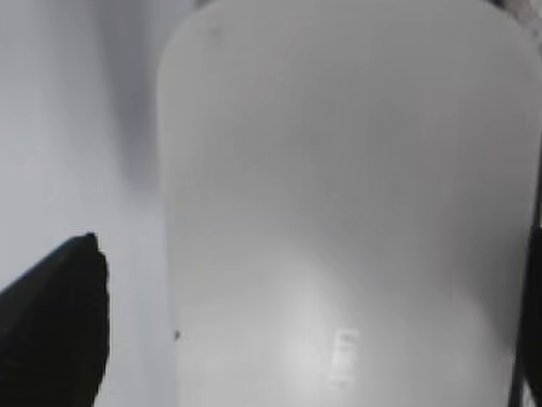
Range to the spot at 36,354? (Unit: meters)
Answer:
0.097 m from the camera.
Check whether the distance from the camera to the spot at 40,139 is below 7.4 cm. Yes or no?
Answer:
No
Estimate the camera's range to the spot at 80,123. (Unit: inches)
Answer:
The camera is 6.1 in from the spot at 80,123.
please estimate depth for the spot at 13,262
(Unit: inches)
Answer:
6.9 in or so.
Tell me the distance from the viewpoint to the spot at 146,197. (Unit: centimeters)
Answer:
The spot at 146,197 sits about 16.3 cm away.
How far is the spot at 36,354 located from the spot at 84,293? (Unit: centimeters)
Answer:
About 1.6 cm.
